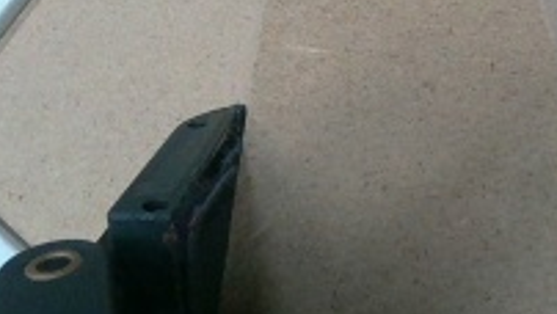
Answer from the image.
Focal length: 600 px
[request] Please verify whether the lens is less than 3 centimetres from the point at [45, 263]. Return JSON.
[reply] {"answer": false}
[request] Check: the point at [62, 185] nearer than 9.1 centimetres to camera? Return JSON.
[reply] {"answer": false}
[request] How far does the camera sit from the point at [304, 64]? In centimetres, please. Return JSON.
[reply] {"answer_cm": 10.3}
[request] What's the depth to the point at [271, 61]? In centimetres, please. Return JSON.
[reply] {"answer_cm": 10.5}
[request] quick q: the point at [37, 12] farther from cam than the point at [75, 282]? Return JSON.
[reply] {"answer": true}
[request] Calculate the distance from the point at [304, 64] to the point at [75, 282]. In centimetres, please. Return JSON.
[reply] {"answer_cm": 5.3}
